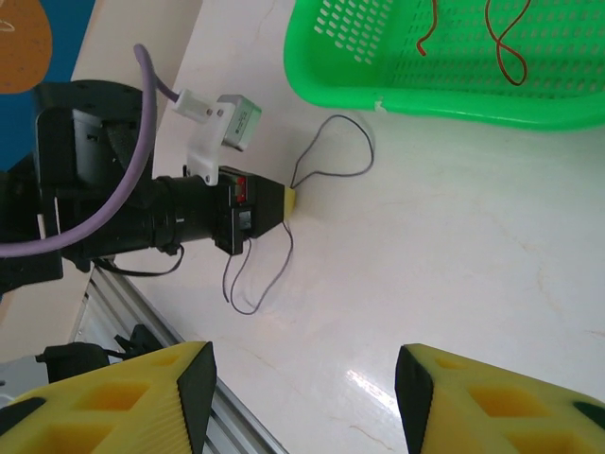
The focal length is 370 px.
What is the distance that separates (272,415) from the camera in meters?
0.366

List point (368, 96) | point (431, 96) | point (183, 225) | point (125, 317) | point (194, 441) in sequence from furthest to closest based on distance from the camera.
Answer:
point (125, 317) > point (183, 225) > point (368, 96) > point (431, 96) > point (194, 441)

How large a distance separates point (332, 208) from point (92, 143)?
213 millimetres

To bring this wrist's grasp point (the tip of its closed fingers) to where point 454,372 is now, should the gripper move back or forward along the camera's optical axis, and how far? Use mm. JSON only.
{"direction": "back", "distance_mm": 20}

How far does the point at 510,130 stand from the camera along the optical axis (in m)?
0.270

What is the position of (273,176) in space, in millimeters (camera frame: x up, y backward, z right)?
(58, -424, -31)

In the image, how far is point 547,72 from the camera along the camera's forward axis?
0.257 metres

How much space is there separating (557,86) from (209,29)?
1.634 ft

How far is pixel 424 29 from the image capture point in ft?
1.065

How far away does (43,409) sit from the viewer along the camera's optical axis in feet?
0.200

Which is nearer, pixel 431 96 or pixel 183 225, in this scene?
pixel 431 96

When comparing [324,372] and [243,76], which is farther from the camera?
[243,76]

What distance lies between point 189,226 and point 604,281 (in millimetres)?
283

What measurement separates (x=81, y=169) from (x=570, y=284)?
0.316 meters

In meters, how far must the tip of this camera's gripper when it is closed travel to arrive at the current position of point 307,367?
0.274

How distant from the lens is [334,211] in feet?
1.184

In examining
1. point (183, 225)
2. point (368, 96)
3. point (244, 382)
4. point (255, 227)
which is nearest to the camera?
point (368, 96)

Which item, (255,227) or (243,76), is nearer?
(255,227)

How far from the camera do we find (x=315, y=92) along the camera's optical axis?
0.271 metres

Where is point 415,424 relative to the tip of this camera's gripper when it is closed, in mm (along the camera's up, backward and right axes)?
(-10, 13, 24)

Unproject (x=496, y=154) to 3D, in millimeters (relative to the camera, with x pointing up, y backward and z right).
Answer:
(54, -274, 145)

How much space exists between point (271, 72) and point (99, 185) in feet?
0.958

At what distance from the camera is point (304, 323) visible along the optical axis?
36.1 centimetres

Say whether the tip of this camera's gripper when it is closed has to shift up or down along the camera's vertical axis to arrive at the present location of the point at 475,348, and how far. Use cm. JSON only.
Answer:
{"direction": "down", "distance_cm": 5.2}

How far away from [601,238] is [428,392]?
0.223m

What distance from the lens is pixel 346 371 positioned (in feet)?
1.059

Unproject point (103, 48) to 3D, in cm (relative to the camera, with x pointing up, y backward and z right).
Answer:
(28.0, -57.8, -31.0)
